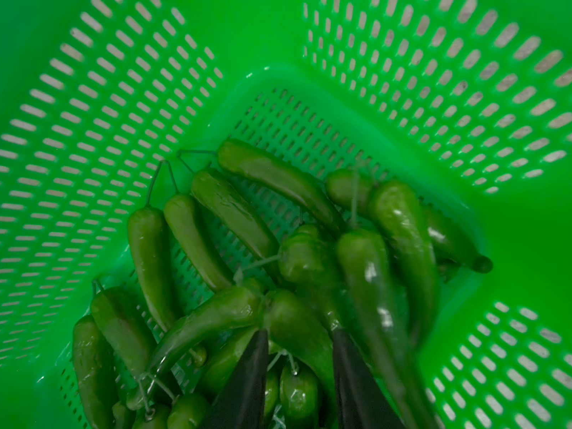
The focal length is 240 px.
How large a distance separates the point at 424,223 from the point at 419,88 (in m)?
0.058

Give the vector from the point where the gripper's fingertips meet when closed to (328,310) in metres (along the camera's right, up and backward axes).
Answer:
(0.015, 0.004, -0.023)

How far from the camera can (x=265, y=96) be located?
0.545 ft

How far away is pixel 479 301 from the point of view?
0.119 m

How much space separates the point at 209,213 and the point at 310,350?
0.109 metres

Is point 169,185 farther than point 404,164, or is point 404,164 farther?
point 169,185

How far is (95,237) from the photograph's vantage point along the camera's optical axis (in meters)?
0.173

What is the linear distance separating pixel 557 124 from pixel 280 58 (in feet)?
0.465

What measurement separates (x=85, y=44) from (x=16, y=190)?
0.078m

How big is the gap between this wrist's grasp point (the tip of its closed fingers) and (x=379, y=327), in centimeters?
3.5

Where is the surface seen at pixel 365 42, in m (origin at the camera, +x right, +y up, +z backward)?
(0.037, 0.074, -0.107)

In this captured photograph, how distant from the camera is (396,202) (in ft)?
0.357

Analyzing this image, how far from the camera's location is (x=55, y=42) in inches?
4.25

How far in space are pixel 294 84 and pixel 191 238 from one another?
0.116 meters

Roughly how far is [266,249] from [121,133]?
0.347 feet

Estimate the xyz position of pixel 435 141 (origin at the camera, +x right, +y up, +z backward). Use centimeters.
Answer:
(7.6, 3.5, -11.6)

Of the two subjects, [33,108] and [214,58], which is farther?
[214,58]

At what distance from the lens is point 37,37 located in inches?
4.09

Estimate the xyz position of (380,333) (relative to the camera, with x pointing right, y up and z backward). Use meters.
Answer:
(0.042, -0.049, -0.103)

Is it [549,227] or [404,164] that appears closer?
[549,227]

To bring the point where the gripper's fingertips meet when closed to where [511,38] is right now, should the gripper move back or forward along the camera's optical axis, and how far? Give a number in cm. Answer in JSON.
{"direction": "back", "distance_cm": 2.7}

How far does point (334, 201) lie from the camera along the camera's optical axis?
13.9 centimetres

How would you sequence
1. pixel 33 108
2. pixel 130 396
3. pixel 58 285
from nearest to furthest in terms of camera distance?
pixel 33 108 < pixel 130 396 < pixel 58 285

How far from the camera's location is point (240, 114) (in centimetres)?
17.1

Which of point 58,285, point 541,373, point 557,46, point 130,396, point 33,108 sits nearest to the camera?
point 557,46

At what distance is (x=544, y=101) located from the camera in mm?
74

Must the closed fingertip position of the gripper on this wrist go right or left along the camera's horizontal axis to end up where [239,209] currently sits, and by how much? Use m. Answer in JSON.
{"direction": "left", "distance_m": 0.034}
